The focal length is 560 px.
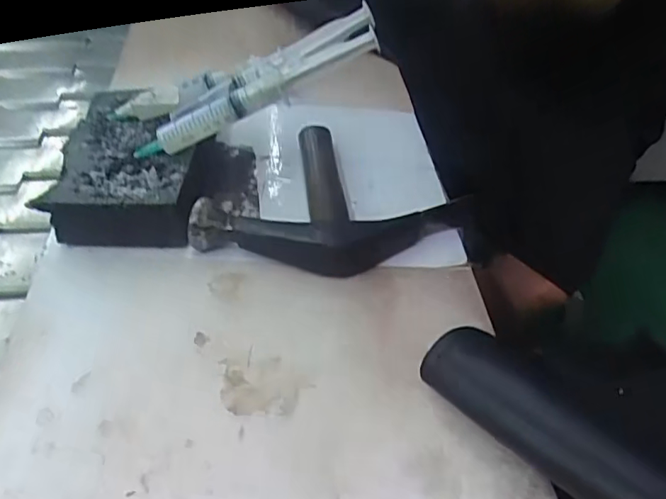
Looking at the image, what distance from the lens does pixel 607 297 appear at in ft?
5.03

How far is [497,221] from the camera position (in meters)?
0.84

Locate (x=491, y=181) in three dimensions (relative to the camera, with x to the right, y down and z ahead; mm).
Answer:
(209, -89, 745)

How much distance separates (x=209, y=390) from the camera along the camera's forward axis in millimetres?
269

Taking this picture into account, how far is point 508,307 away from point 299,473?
2.111ft

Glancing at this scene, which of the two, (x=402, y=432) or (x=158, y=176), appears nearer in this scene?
(x=402, y=432)

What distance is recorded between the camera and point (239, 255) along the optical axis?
12.77 inches

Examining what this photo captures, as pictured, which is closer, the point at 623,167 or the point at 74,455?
the point at 74,455

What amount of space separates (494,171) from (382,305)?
470mm

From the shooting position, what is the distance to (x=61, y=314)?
295 mm

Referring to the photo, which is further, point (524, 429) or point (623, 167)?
point (623, 167)

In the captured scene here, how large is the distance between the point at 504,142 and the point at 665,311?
1.23 metres

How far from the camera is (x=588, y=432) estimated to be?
0.21 meters

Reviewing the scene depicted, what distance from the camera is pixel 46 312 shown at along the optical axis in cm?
29.4

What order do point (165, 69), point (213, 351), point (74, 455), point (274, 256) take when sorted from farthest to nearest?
point (165, 69), point (274, 256), point (213, 351), point (74, 455)

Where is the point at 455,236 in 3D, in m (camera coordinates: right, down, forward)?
(0.077, -0.008, 0.353)

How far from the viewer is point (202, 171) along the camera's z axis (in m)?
0.35

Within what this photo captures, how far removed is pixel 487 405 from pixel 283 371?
98 mm

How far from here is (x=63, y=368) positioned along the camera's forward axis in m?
0.27

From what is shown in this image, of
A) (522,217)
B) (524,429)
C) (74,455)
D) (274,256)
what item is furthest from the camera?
(522,217)

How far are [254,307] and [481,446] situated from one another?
5.19 inches

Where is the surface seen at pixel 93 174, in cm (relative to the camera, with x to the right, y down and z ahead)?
(-14.0, -4.4, 32.9)

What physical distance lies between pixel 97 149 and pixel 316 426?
0.22 m
